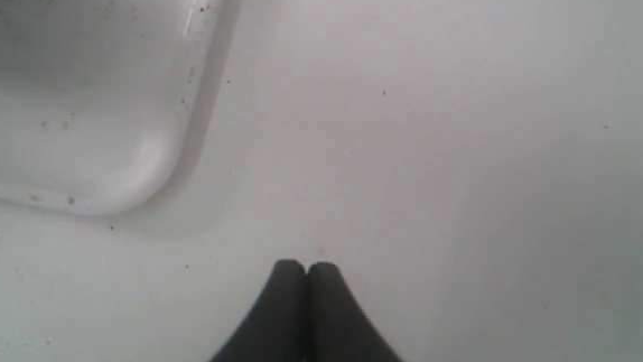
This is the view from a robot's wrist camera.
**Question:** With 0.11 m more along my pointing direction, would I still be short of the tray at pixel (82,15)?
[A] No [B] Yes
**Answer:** B

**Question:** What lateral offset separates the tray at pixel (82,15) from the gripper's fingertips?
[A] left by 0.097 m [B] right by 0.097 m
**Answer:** A

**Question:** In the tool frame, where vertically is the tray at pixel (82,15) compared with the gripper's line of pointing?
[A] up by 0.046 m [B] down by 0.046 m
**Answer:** A

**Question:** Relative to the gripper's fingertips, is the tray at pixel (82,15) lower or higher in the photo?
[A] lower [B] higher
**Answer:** B

